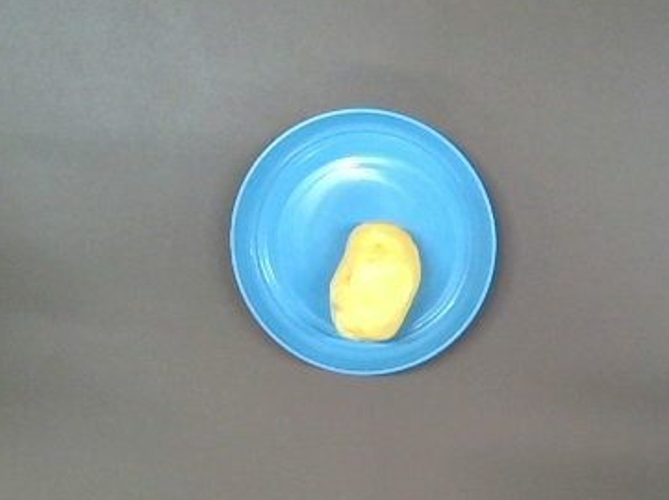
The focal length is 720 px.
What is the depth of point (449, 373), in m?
0.569
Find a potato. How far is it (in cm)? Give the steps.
Pixel: (377, 280)
Endpoints: (352, 339), (399, 227)
Apparent size = √((399 − 352)² + (339 − 227)²) = 121 px
Physical size ≈ 8.9 cm
Distance from the camera = focal length × physical size / apparent size = 720 × 8.9 / 121 = 53.0 cm
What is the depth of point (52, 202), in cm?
55.5
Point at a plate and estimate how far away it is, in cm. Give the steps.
Pixel: (277, 202)
Endpoints: (230, 242), (497, 242)
Apparent size = 497 − 230 = 267 px
Physical size ≈ 19.9 cm
Distance from the camera = focal length × physical size / apparent size = 720 × 19.9 / 267 = 53.7 cm
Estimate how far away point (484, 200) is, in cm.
52.7
